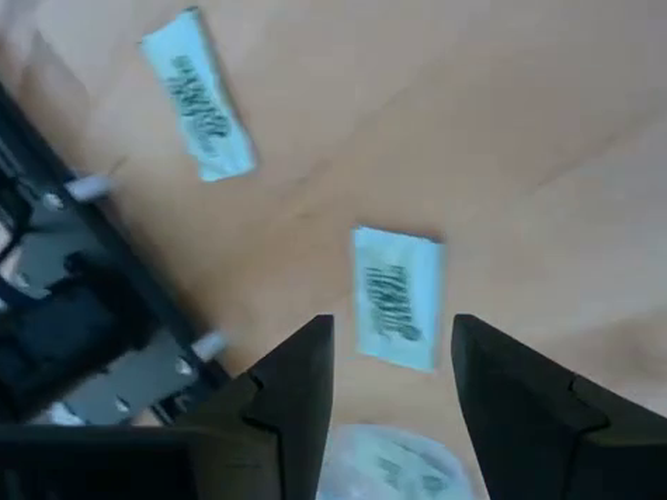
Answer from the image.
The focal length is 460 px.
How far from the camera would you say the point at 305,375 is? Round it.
About 7 cm.
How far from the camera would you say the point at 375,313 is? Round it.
About 19 cm.
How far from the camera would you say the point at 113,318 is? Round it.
About 24 cm.
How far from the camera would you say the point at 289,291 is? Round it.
About 21 cm.
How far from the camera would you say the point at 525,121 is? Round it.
About 13 cm.
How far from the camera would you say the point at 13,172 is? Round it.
About 26 cm.
